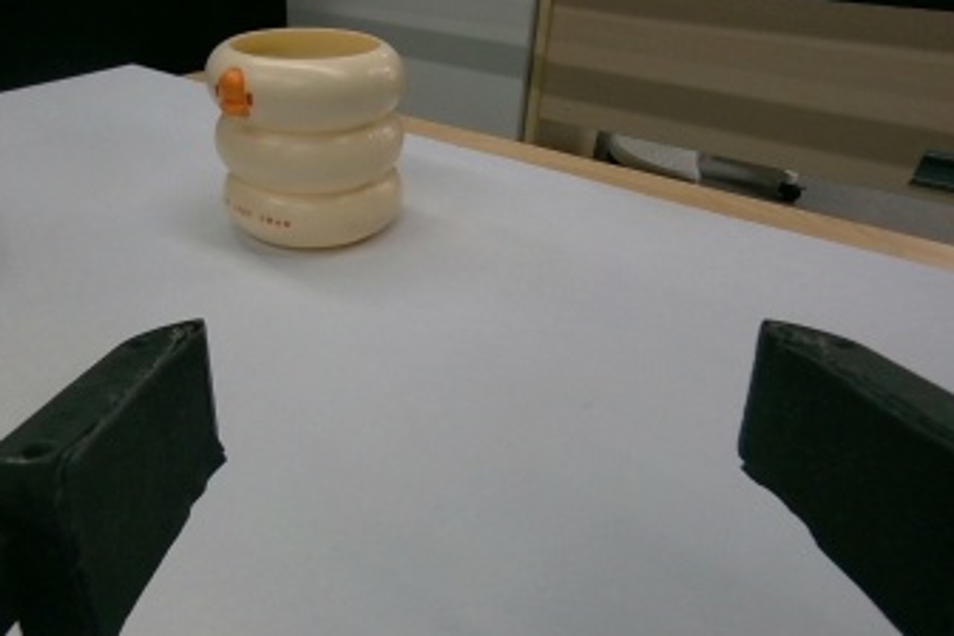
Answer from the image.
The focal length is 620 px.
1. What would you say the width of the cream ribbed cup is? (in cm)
Probably around 9.5 centimeters.
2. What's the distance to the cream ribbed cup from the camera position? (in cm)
It's roughly 30.3 centimeters from the lens.
